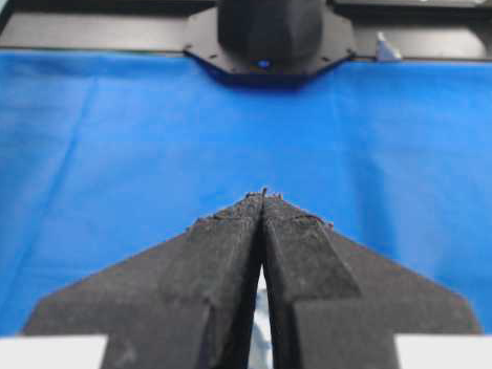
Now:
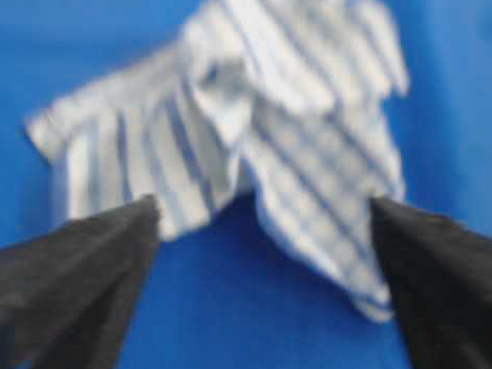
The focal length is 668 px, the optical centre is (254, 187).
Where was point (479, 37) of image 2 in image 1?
hidden
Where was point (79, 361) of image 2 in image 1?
on the gripper
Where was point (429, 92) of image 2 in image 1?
hidden
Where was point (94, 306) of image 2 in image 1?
on the gripper
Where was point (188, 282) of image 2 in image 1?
out of view
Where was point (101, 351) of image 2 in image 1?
on the gripper
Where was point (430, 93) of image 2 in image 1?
hidden
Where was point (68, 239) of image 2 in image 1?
on the gripper
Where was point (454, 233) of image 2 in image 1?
on the gripper
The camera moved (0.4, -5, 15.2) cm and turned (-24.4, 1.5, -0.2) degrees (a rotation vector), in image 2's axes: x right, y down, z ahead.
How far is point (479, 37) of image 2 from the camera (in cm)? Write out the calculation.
Match in image 1: hidden, so can't triangulate
Estimated depth ≈ 39.6 cm
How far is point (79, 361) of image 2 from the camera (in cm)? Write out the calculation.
Match in image 1: it moves with the camera, so can't triangulate
Estimated depth ≈ 13.0 cm
